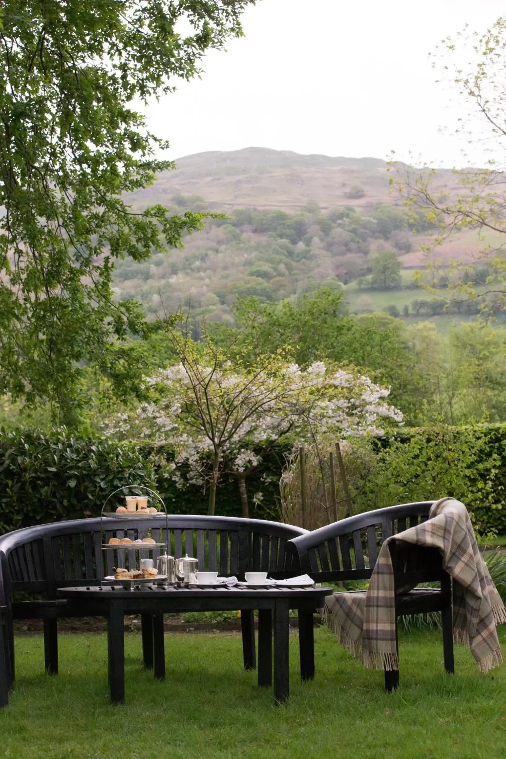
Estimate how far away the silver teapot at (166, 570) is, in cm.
452.3
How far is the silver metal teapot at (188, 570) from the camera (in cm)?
452.3
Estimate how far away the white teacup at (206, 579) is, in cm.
448.4
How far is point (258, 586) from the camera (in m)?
4.430
